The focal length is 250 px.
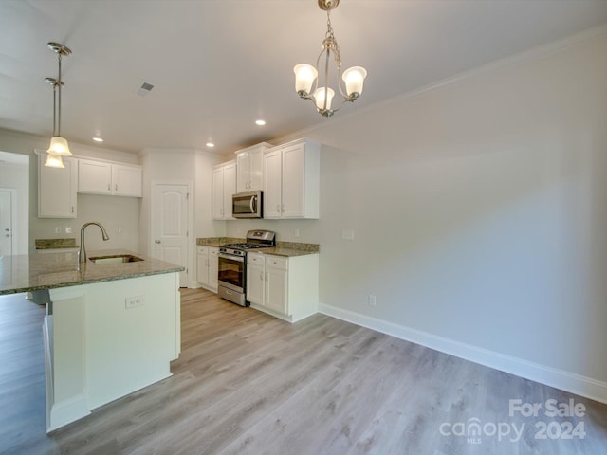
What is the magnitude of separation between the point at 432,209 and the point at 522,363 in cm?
159

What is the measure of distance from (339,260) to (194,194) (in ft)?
10.9

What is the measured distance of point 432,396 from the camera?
6.46 ft

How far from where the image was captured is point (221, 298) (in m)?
4.37

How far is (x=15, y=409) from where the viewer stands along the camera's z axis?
5.82ft

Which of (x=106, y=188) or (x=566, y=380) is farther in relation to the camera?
(x=106, y=188)

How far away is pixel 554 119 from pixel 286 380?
10.5 feet

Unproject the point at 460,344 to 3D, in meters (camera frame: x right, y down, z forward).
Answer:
(1.61, 1.20, 2.54)

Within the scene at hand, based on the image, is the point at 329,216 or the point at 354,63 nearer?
the point at 354,63

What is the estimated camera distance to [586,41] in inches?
76.7

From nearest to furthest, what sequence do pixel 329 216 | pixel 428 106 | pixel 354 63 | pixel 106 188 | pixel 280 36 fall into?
pixel 280 36, pixel 354 63, pixel 428 106, pixel 329 216, pixel 106 188

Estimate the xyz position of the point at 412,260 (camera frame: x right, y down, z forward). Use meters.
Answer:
(1.26, 0.38, 2.86)

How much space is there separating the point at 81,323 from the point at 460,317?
3274 mm

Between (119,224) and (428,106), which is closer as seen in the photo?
(428,106)

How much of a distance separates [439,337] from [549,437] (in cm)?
107

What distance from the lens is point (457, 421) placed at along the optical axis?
1.73 meters

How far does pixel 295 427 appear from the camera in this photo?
1663 millimetres

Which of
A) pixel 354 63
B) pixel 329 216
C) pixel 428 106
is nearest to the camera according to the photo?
pixel 354 63

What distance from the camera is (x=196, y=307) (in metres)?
3.91

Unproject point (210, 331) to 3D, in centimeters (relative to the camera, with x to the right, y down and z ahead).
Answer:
(-117, 130, 309)

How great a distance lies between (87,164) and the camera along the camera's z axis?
454cm

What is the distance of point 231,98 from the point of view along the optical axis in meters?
2.94

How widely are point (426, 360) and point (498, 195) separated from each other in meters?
1.75
